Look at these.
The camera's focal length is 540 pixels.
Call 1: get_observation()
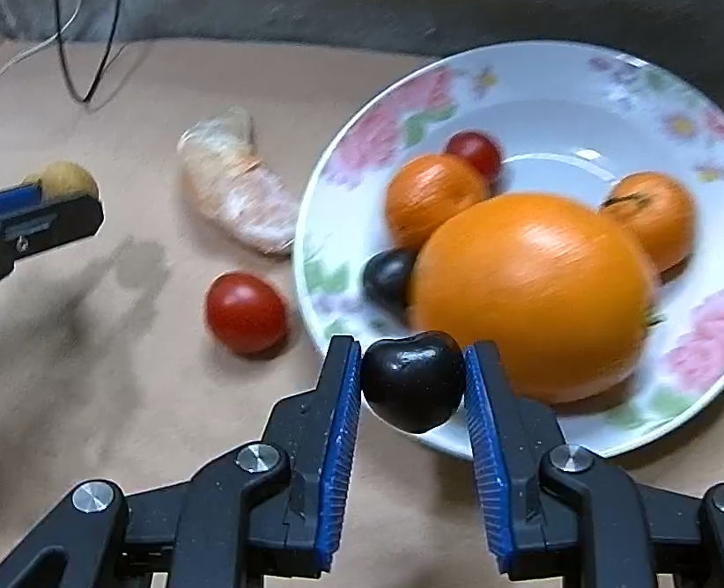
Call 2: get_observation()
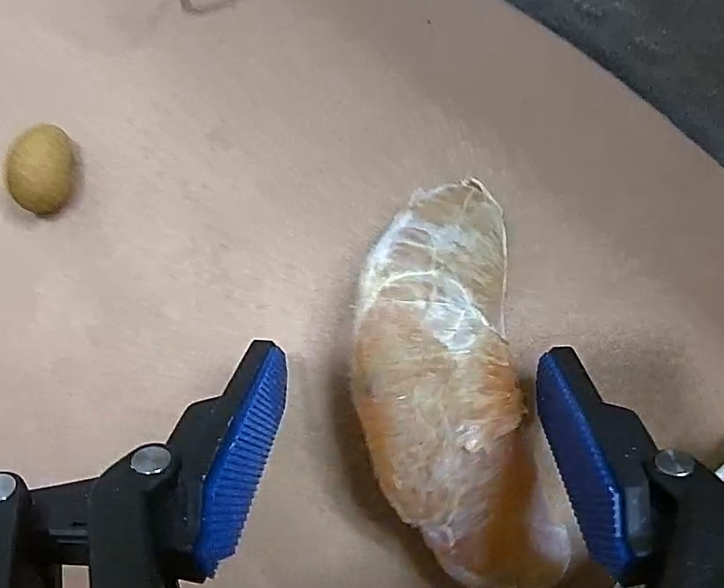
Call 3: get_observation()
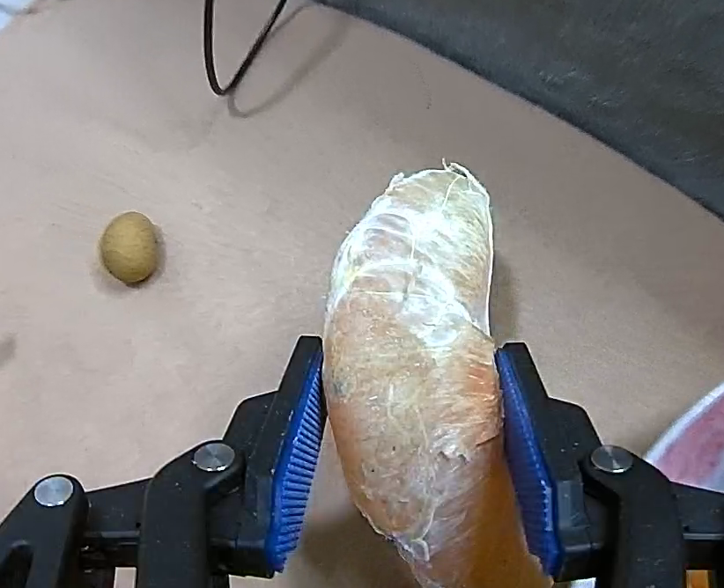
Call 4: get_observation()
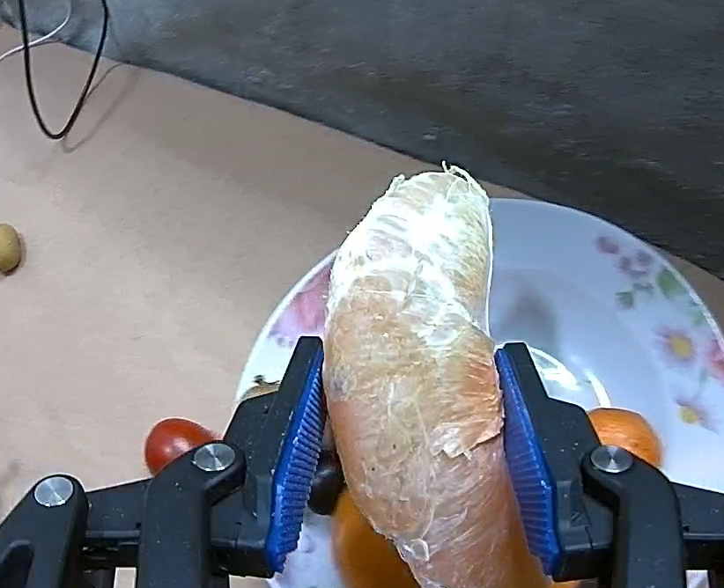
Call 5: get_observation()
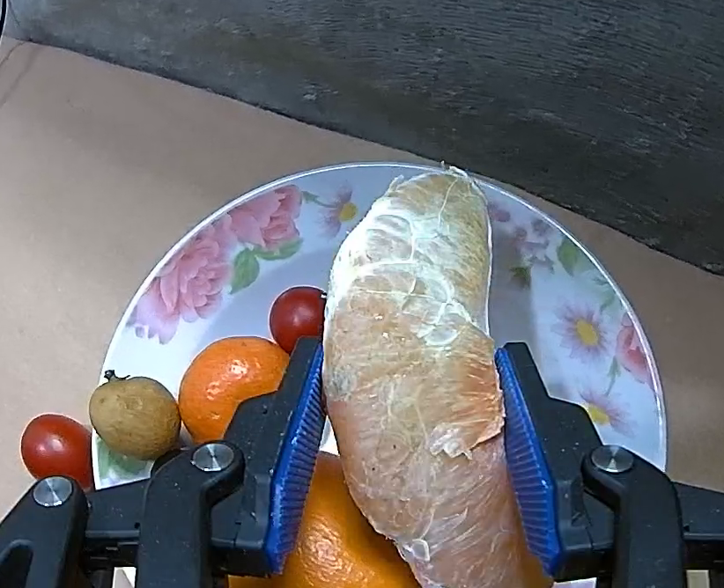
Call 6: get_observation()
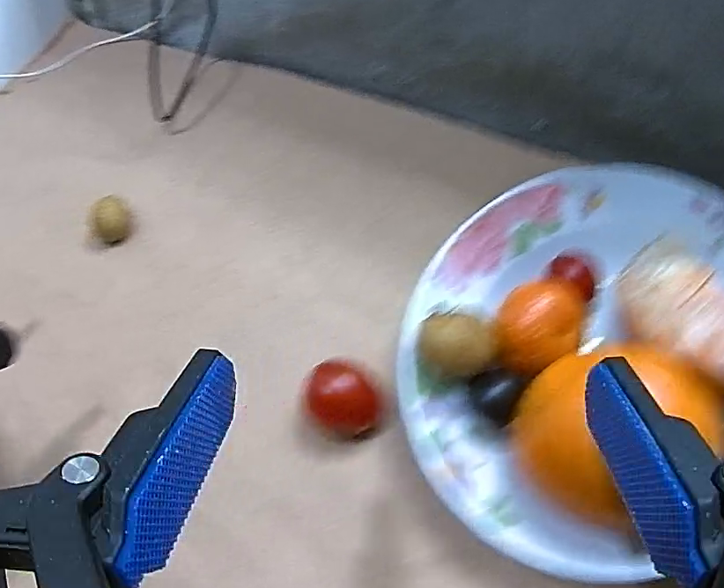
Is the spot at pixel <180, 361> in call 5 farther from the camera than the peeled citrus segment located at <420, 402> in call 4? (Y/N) Y.
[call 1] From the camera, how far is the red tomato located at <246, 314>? About 19.7 cm.
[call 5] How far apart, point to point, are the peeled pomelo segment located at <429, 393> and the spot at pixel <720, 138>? About 10.6 cm.
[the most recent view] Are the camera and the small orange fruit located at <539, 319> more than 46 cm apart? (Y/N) N.
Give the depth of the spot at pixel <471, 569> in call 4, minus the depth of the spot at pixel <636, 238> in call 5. -8.8 cm.
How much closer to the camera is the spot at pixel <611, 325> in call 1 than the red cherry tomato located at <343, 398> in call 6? 8.2 cm.
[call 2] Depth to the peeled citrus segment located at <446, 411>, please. About 11.0 cm.
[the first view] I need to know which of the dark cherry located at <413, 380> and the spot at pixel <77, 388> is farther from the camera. The spot at pixel <77, 388>.
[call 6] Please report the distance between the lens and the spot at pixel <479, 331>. About 19.4 cm.
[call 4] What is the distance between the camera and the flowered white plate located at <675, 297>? About 17.1 cm.
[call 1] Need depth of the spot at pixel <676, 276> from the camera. About 16.9 cm.
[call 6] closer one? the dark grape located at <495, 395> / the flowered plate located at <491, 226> The dark grape.
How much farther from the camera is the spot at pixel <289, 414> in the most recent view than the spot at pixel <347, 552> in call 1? 6.7 cm.
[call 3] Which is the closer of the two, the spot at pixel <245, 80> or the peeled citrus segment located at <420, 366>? The peeled citrus segment located at <420, 366>.
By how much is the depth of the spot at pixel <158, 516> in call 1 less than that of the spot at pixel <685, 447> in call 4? 8.1 cm.
